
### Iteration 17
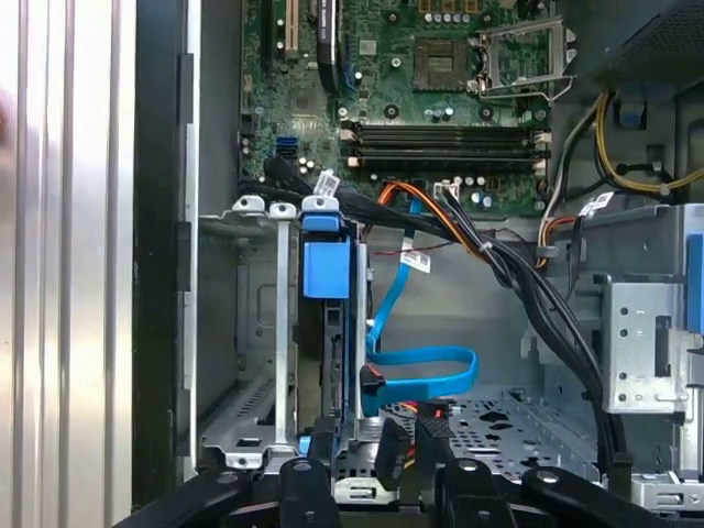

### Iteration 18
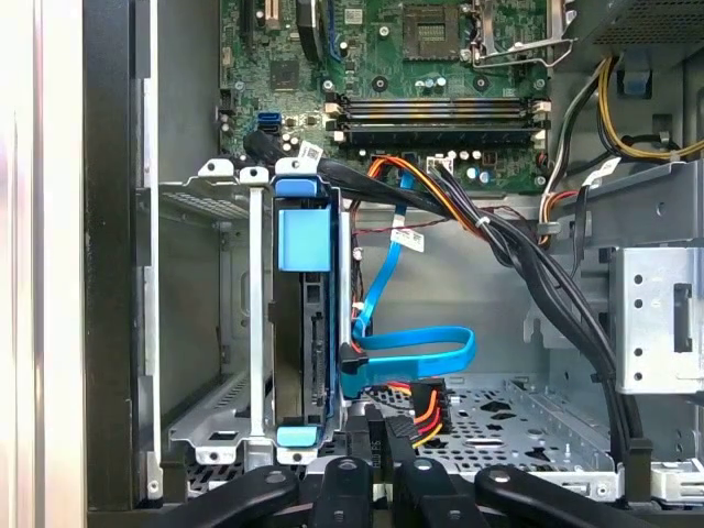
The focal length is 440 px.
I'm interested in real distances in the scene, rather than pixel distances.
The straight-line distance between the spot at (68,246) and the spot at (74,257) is 1 cm.
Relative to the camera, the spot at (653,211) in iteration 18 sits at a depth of 21 cm.
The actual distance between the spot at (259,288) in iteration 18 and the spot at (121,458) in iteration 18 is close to 9 cm.
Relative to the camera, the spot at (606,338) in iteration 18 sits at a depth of 21 cm.
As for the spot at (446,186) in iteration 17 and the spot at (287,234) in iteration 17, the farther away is the spot at (446,186) in iteration 17.
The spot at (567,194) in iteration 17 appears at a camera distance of 35 cm.
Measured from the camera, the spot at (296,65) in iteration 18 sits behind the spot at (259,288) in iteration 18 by 14 cm.
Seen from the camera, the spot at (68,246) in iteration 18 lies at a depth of 35 cm.
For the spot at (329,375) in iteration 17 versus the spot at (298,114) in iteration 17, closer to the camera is the spot at (329,375) in iteration 17.
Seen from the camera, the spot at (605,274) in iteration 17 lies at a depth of 26 cm.
